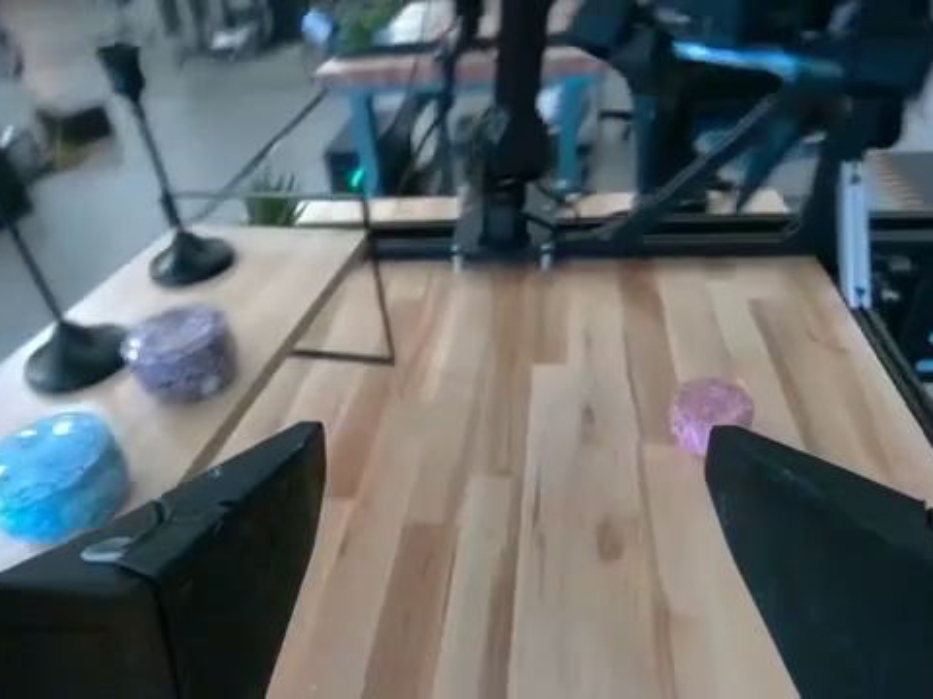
Tell me whether the round blue patterned tin located at (49, 484) is left or right of the end effector. -> left
Need depth of the round blue patterned tin located at (49, 484) from the camera. Answer in meters. Round it. Number only. -> 0.29
Gripper-frame vertical error to the round blue patterned tin located at (49, 484), in meters? Round it. -> 0.10 down
